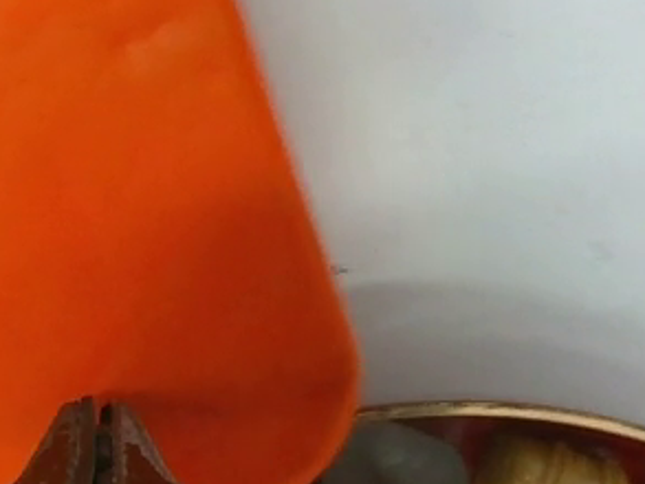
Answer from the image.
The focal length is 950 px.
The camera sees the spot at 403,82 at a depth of 22cm.
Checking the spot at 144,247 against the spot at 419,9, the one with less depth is the spot at 144,247.
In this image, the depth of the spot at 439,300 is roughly 23cm.
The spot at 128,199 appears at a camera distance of 15cm.
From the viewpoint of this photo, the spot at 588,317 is 25cm away.
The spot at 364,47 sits 22cm from the camera.
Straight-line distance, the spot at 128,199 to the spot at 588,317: 14cm.
